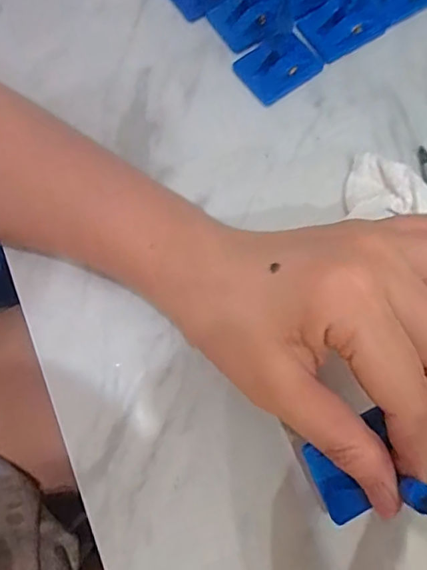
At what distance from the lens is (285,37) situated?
296mm

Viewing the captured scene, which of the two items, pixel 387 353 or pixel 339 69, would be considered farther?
pixel 339 69

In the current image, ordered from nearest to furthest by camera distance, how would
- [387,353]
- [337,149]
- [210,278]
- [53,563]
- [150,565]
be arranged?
[387,353] < [210,278] < [150,565] < [337,149] < [53,563]

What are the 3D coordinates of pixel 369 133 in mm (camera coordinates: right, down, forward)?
(88, -87, 294)

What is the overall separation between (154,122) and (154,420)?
16.4cm

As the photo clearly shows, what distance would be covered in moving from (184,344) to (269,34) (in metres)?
0.185

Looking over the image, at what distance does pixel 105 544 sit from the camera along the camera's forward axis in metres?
0.243

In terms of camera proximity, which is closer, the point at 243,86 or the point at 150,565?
the point at 150,565

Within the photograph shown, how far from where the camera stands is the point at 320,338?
0.184 meters

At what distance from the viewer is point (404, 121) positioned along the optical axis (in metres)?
0.297

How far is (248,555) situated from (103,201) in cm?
17.1

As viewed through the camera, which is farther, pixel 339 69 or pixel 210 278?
pixel 339 69

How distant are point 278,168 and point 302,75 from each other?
0.059 metres

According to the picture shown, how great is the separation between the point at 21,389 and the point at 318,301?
0.256m

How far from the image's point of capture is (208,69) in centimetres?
30.2

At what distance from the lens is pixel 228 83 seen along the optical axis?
11.82 inches

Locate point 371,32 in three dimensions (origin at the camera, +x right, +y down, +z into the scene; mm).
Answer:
(95, -152, 307)

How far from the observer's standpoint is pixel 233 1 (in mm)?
303

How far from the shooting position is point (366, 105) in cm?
29.8

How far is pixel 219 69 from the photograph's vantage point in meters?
0.302

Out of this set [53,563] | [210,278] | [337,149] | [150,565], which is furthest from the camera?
[53,563]

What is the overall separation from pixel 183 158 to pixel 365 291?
0.151 m

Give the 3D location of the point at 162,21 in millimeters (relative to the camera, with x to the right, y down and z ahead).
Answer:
(-32, -166, 313)
